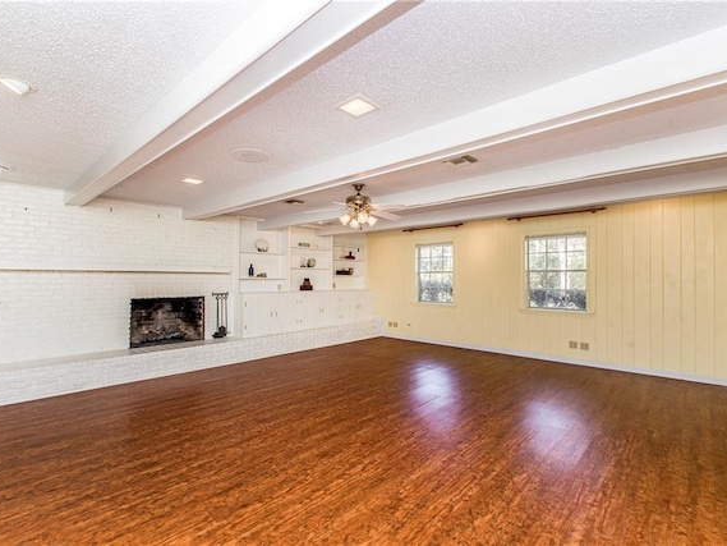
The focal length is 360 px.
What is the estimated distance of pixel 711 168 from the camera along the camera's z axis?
406cm

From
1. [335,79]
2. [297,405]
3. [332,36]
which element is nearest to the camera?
[332,36]

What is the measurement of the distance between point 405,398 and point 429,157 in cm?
278

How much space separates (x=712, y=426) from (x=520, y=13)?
4227 millimetres

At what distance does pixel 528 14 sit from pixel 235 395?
4.41 m

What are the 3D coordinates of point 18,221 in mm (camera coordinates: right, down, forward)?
(-4537, -670, 4488)

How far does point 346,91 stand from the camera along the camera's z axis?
7.55 ft

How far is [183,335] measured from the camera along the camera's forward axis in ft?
19.7

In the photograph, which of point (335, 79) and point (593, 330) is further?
point (593, 330)

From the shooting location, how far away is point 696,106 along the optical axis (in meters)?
2.60

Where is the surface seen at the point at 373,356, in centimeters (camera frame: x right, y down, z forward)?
(18, 155, 664)

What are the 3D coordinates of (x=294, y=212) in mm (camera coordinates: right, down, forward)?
(-1280, -1102, 6498)

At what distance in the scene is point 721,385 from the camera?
4.92 metres

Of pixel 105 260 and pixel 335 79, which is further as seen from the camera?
pixel 105 260

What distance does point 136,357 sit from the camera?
4927mm

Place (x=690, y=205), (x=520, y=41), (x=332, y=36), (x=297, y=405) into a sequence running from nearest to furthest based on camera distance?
(x=332, y=36) → (x=520, y=41) → (x=297, y=405) → (x=690, y=205)

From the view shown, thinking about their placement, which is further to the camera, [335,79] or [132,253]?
[132,253]

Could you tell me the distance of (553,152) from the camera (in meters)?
3.51

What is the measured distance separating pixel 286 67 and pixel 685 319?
20.2 ft

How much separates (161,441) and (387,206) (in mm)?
3298

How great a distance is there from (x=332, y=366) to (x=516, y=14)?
512cm

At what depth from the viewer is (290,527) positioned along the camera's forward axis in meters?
2.01

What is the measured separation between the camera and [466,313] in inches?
290
